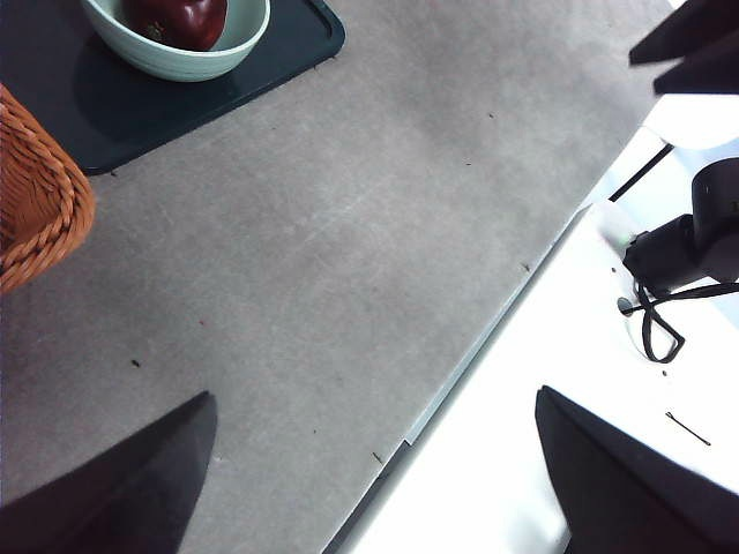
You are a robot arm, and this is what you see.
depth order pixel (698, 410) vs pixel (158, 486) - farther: pixel (698, 410)
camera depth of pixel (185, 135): 14.3 inches
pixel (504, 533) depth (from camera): 14.3 inches
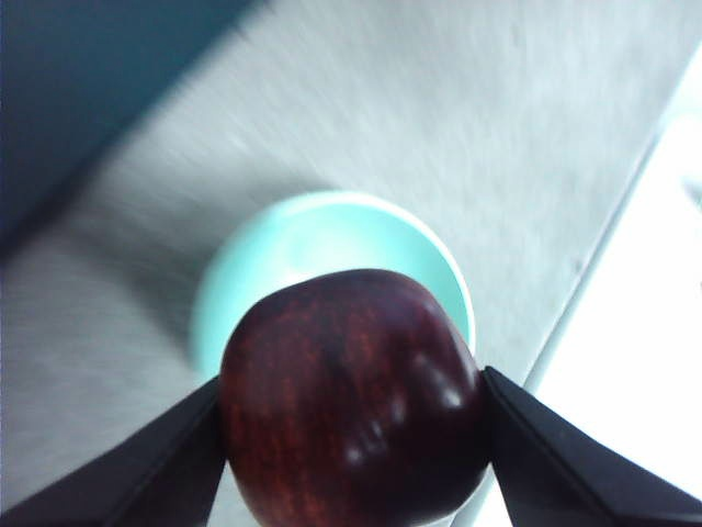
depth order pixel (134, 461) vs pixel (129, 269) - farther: pixel (129, 269)
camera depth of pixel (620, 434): 12.4 inches
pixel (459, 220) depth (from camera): 11.7 inches
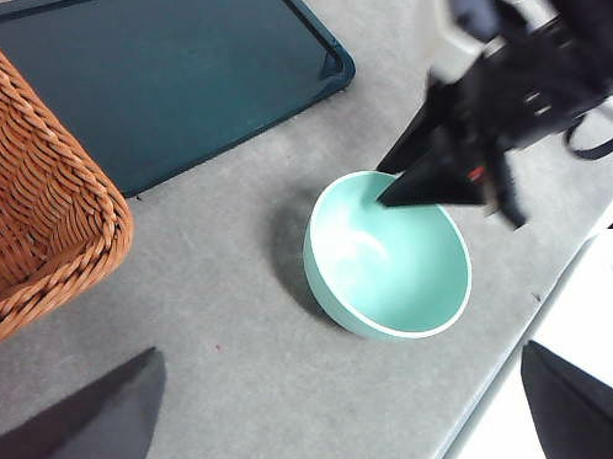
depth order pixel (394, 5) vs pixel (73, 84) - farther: pixel (394, 5)
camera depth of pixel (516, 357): 17.1 inches
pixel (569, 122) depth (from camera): 11.8 inches
